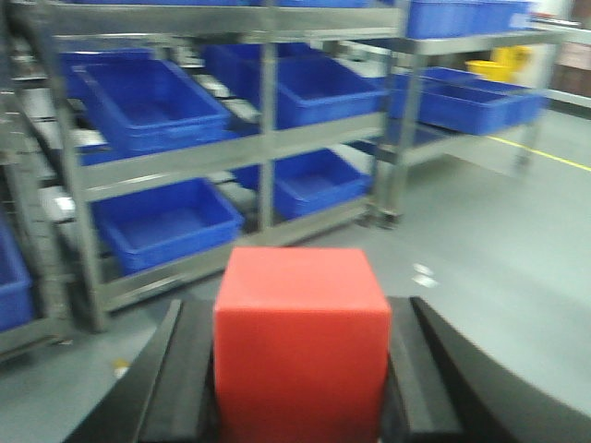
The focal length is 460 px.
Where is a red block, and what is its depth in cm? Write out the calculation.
Pixel: (302, 314)
Opposite edges: (214, 345), (387, 345)
Size in pixels = 387 - 214 = 173 px
Real size ≈ 3.3 cm
Depth = focal length × real size / size in pixels = 460 × 3.3 / 173 = 8.8 cm
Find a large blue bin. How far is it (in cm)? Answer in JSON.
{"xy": [146, 106], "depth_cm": 172.1}
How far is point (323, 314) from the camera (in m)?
0.085
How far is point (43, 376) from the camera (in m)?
1.305
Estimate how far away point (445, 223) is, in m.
2.222
